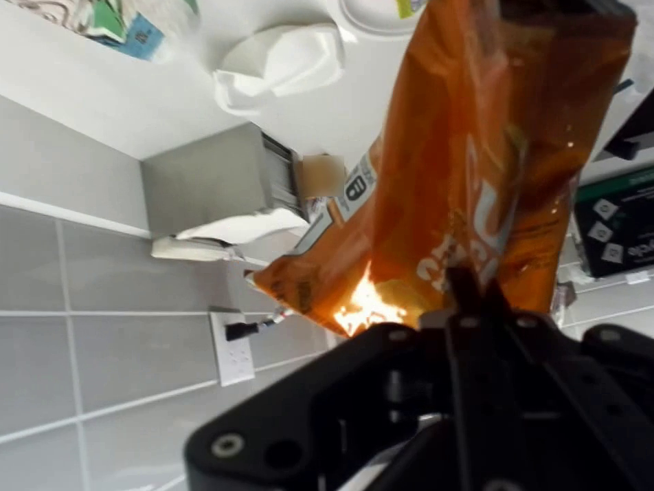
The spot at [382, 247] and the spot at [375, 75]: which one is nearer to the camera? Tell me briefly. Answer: The spot at [382, 247] is the nearer one.
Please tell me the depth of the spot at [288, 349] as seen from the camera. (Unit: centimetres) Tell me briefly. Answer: 108.2 cm, roughly.
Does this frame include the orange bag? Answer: yes
